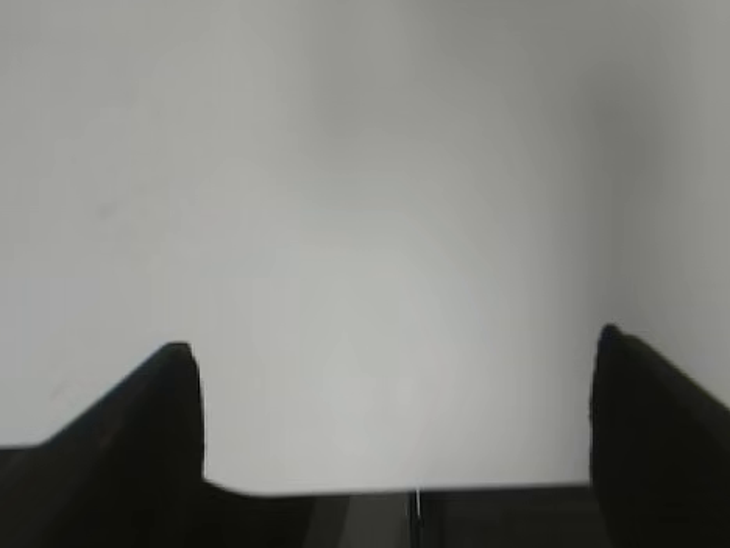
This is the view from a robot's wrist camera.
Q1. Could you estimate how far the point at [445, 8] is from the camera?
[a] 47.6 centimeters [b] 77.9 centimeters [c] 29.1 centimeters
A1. c

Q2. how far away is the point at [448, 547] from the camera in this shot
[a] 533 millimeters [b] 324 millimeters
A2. b

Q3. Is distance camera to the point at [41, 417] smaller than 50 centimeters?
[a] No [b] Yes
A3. b

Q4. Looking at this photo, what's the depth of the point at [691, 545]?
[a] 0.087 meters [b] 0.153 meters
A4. a

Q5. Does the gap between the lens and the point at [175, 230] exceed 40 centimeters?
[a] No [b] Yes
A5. a

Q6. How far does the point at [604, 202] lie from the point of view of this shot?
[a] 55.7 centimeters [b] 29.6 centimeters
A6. b

